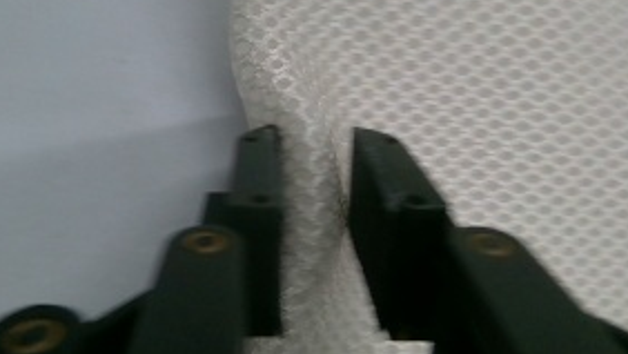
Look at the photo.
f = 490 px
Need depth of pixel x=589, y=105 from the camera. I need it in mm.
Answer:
176 millimeters
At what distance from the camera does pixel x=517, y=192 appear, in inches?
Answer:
6.0 inches
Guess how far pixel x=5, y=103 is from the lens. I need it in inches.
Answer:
4.6 inches
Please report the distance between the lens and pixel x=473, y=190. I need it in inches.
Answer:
5.8 inches
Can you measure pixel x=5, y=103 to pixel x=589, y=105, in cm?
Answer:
18.5 centimeters
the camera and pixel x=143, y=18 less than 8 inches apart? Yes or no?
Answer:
Yes
